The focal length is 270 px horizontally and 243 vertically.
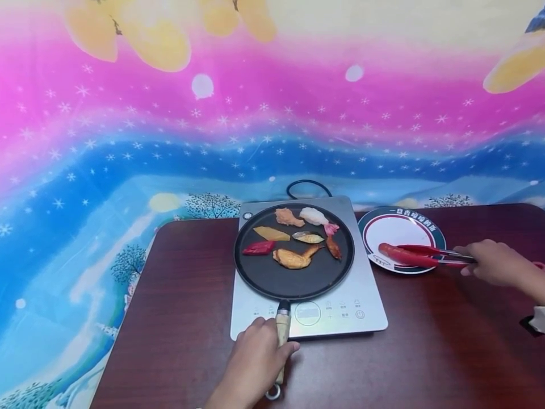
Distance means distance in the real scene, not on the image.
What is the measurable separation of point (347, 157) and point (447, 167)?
0.718 feet

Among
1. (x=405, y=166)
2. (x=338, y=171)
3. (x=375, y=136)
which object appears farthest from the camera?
(x=338, y=171)

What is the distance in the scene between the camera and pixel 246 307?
496 millimetres

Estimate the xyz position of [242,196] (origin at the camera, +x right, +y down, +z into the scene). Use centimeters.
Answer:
(-7.4, -2.3, 67.1)

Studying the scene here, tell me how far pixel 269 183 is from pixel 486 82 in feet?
1.454

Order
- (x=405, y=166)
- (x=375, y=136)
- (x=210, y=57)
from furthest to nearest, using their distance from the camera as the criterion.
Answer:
1. (x=405, y=166)
2. (x=375, y=136)
3. (x=210, y=57)

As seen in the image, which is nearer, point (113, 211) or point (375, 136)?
point (375, 136)

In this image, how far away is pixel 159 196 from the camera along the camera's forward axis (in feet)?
2.196

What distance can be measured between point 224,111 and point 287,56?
0.144 meters

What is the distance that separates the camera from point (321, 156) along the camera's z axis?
0.580 metres

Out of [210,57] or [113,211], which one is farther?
[113,211]

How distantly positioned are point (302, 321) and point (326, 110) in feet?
1.377

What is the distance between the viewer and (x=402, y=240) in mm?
611

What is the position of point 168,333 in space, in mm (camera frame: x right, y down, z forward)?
(-200, 278, 533)

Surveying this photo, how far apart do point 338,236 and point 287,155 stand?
0.231 metres

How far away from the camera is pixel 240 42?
1.370 ft

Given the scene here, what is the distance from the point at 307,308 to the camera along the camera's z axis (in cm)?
48.5

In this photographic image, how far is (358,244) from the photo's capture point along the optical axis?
55.5 centimetres

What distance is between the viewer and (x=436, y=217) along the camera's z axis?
2.835ft

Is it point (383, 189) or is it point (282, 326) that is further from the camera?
point (383, 189)

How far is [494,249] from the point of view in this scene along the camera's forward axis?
0.413m

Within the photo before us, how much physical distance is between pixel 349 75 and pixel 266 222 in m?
0.369

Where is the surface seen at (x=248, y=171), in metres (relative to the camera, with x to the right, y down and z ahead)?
(-0.051, -0.081, 0.589)
